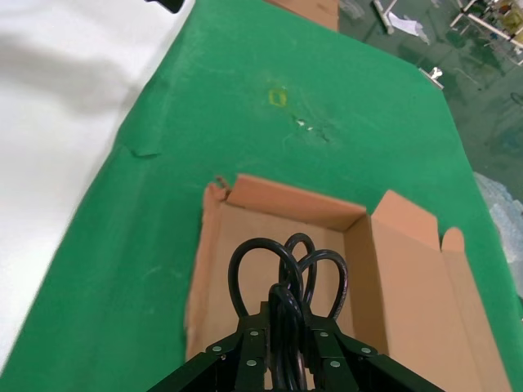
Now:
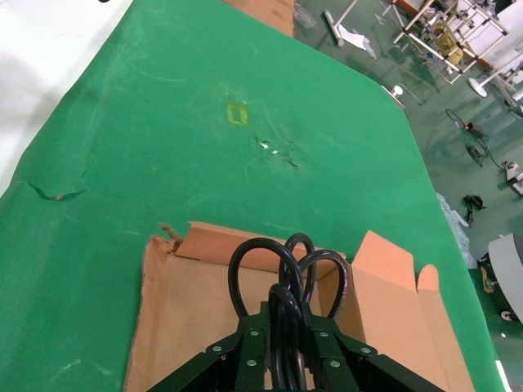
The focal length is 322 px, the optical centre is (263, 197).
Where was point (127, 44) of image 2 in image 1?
[188, 44]
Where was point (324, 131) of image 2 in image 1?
[357, 111]
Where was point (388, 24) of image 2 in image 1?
[445, 6]
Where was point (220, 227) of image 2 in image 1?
[260, 179]
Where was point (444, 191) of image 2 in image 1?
[508, 182]
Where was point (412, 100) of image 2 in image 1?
[471, 86]
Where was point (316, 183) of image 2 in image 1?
[347, 155]
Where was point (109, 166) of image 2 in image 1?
[177, 137]
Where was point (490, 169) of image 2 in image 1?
out of view
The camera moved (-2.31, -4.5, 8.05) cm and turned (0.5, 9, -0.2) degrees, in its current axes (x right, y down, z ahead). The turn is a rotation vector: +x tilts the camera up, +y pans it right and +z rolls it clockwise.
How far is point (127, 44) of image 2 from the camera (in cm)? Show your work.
Match in image 1: (188, 44)
Lens distortion: small
With the camera's turn undone = (188, 44) rotated by (-0.5, -9, 0.2) degrees = (133, 39)
Disparity in x = 133 - 127 = 6 px, too small to triangulate
Depth ≈ 39.7 cm
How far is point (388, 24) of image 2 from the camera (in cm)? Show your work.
Match in image 1: (445, 6)
Lens distortion: small
With the camera's turn undone = (445, 6) rotated by (-0.5, -9, 0.2) degrees = (383, 24)
Disparity in x = 383 - 388 = -5 px, too small to triangulate
Depth ≈ 425.8 cm
